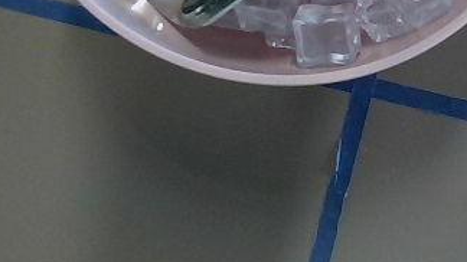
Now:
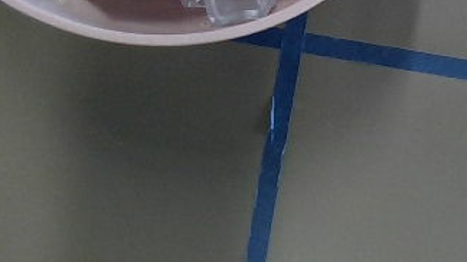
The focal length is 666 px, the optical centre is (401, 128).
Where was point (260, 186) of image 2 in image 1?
[320, 227]
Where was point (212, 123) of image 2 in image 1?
[278, 160]
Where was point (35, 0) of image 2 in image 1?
[139, 32]
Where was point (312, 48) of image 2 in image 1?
[381, 94]
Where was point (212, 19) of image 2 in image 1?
[299, 60]
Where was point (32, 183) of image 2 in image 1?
[95, 207]
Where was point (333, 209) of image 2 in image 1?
[391, 255]
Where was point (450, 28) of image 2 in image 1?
out of view
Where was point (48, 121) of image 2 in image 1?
[117, 147]
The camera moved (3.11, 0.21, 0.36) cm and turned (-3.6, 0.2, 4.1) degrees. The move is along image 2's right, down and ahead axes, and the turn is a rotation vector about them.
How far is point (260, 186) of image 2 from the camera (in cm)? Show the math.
Same point in image 1: (320, 227)
Lens distortion: small
Without the rotation = (320, 227) rotated by (3.6, -0.2, -4.1) degrees = (324, 190)
Shift in x = 324 − 260 = 64 px
Pixels from centre = 324 − 401 = -77 px
Depth = (focal length × move right − pixels from centre × move ahead) / shift = (666 × 3.11 − (-77) × 0.36) / 64 = (2071.26 − (-27.72)) / 64 = 2098.98 / 64 = 32.8 cm
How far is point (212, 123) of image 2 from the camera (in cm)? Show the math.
Same point in image 1: (278, 160)
Lens distortion: small
Without the rotation = (278, 160) rotated by (3.6, -0.2, -4.1) degrees = (277, 127)
Shift in x = 277 − 212 = 65 px
Pixels from centre = 277 − 401 = -124 px
Depth = (focal length × move right − pixels from centre × move ahead) / shift = (666 × 3.11 − (-124) × 0.36) / 65 = (2071.26 − (-44.64)) / 65 = 2115.9 / 65 = 32.6 cm
